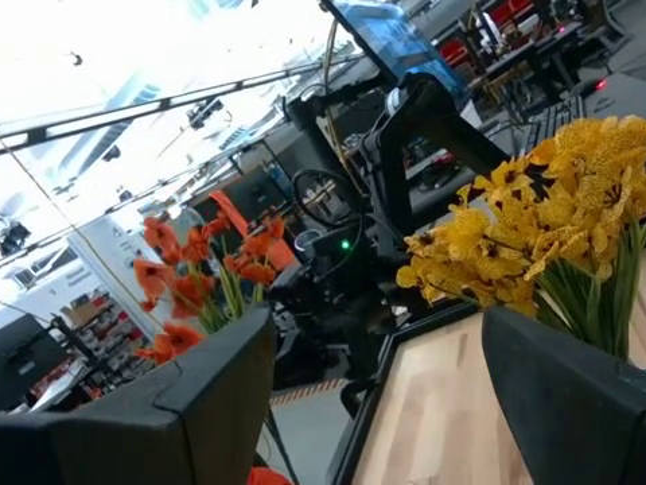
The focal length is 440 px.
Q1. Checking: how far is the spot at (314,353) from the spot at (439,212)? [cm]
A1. Approximately 73.9 centimetres

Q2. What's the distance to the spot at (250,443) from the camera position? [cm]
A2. Approximately 8.7 centimetres

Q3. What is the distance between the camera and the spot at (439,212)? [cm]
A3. Approximately 108.5 centimetres

